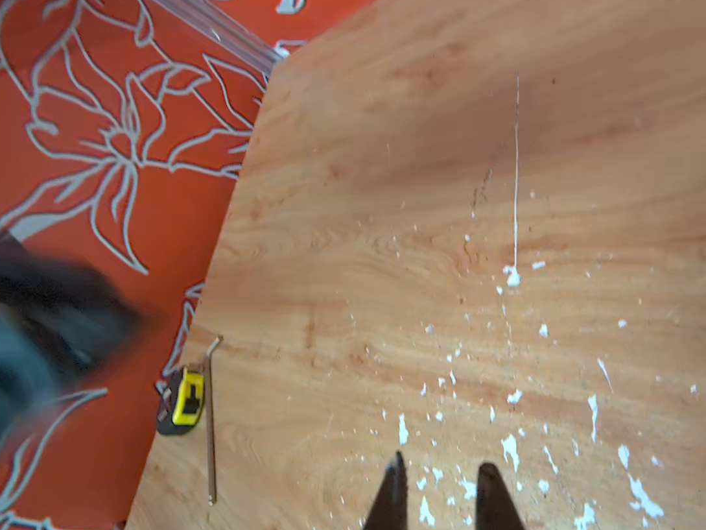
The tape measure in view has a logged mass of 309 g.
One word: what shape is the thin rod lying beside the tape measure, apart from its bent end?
Straight
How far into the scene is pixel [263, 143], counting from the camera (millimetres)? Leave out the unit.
737
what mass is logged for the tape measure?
The tape measure's logged mass is 309 g.
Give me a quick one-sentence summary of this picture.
A wooden surface spattered with white specks has a black and yellow tape measure and a thin rod with a bent end near its left edge, next to a red patterned surface, with dark gripper tips at the bottom.
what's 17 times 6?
It's 102
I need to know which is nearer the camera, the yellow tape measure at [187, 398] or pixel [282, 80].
yellow tape measure at [187, 398]
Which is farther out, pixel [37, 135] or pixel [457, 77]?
pixel [37, 135]
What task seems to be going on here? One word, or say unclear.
Unclear
